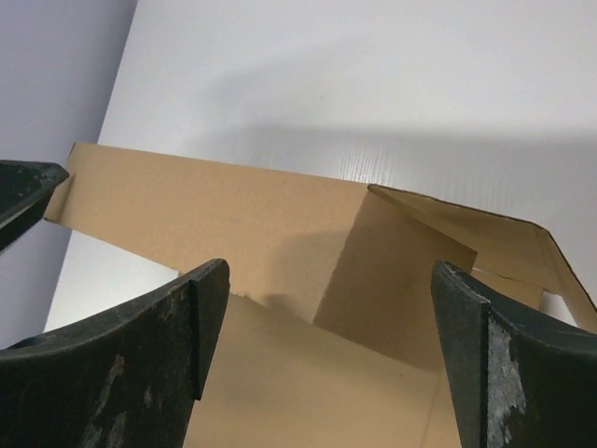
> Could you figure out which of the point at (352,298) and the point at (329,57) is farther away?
The point at (329,57).
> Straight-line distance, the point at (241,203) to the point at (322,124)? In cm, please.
25.4 centimeters.
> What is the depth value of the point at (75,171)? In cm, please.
31.2 centimeters.
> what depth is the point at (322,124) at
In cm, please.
42.6 centimeters.
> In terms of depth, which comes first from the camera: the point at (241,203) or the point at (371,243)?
The point at (371,243).
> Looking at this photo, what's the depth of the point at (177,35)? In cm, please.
62.3 centimeters.
